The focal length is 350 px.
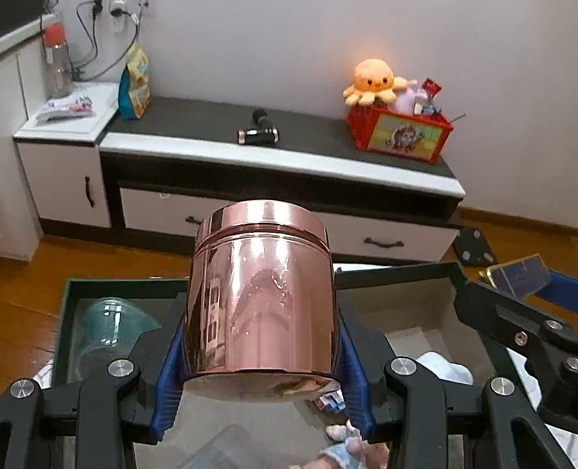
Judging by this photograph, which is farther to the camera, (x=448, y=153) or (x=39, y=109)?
(x=448, y=153)

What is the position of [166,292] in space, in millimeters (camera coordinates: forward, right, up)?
(194, -72, -36)

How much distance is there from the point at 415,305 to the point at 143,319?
20.6 cm

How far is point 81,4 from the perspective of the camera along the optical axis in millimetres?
810

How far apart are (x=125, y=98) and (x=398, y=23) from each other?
95.0 cm

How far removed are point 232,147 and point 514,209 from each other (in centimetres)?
163.7

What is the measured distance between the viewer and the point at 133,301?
19.1 cm

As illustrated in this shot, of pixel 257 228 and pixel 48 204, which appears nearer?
pixel 257 228

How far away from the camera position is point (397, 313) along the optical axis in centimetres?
26.3

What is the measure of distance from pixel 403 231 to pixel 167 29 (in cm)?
105.5

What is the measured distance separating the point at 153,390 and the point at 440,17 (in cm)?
133.9

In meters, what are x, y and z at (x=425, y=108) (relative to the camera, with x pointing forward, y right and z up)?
(1.126, 0.502, 0.445)

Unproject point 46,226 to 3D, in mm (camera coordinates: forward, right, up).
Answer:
(1035, -879, 17)

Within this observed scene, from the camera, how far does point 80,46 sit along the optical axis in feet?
3.000

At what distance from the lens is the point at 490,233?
1.654 meters

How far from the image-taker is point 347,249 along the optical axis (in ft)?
3.912

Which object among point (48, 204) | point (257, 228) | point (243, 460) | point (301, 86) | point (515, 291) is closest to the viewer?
point (257, 228)

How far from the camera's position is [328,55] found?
107.1cm

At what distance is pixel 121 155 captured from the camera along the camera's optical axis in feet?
2.849

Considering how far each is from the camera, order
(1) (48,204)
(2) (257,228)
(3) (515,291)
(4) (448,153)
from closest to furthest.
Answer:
(2) (257,228) < (3) (515,291) < (1) (48,204) < (4) (448,153)

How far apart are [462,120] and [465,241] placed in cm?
57.7

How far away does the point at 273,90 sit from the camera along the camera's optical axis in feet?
3.780

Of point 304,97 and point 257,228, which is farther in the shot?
point 304,97
